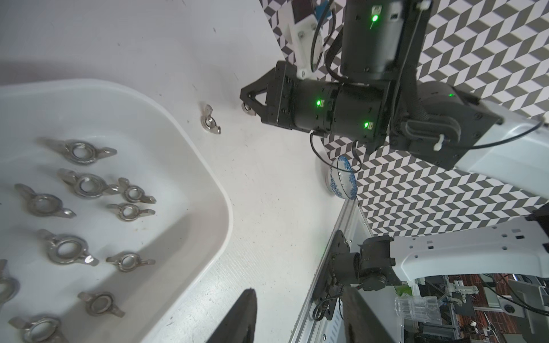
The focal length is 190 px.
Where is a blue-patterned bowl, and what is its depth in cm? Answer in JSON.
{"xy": [340, 180], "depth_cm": 48.4}
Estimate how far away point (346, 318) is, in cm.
8.3
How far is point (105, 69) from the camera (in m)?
0.20
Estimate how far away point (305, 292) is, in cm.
36.5
